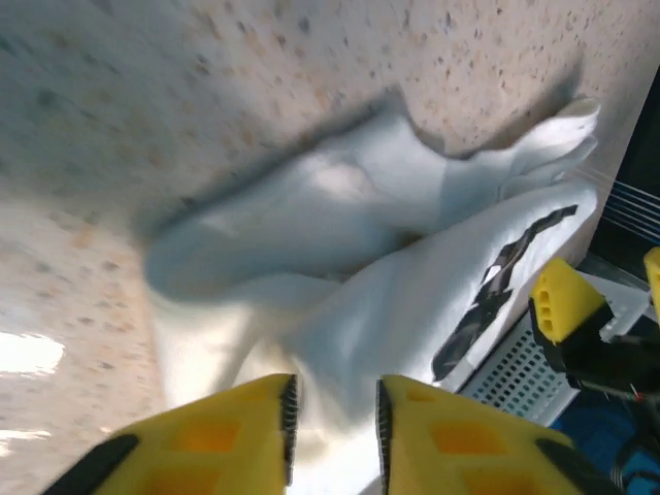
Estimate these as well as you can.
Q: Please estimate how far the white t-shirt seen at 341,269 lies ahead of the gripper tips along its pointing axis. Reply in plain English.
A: The fingertips would draw level with the white t-shirt seen at 341,269 after a forward move of 2.8 inches.
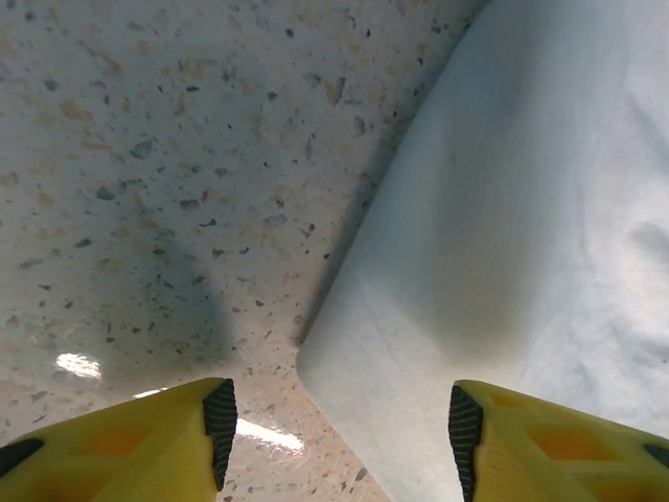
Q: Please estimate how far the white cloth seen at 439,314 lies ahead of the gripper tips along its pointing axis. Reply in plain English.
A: The fingertips would draw level with the white cloth seen at 439,314 after a forward move of 1.2 inches.
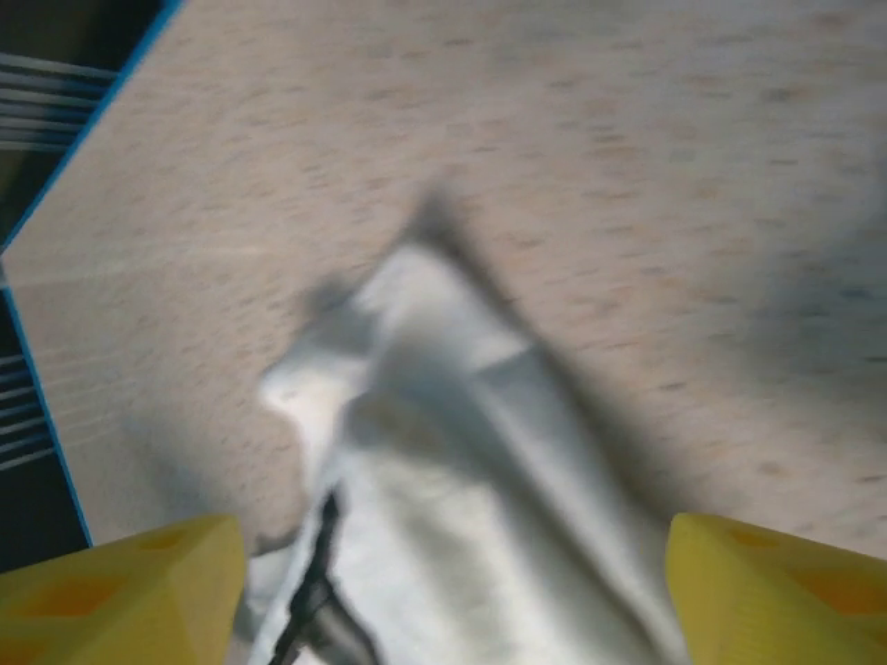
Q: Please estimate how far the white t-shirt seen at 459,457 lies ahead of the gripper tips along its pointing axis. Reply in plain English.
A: The fingertips would draw level with the white t-shirt seen at 459,457 after a forward move of 2.0 inches.
